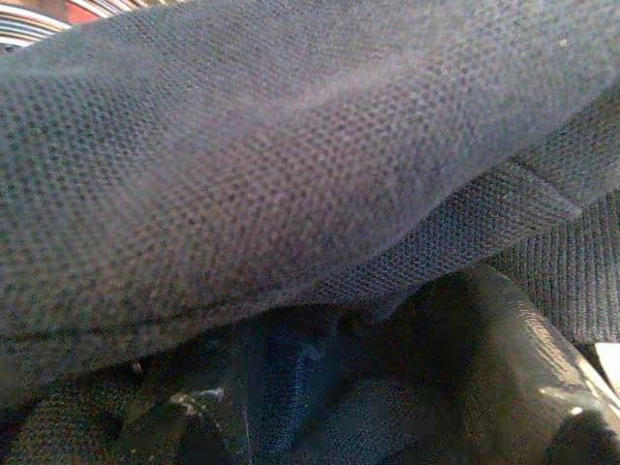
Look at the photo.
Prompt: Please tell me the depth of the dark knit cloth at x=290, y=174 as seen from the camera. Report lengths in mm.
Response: Depth: 50 millimeters.

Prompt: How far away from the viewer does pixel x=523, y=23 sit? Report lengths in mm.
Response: That's 52 millimeters.

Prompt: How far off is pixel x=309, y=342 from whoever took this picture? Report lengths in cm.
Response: Somewhere near 8.4 centimeters.

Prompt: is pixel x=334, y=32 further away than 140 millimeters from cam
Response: No

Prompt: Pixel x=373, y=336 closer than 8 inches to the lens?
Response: Yes

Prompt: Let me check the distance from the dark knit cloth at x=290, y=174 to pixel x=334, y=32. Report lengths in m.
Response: Best guess: 0.028 meters.

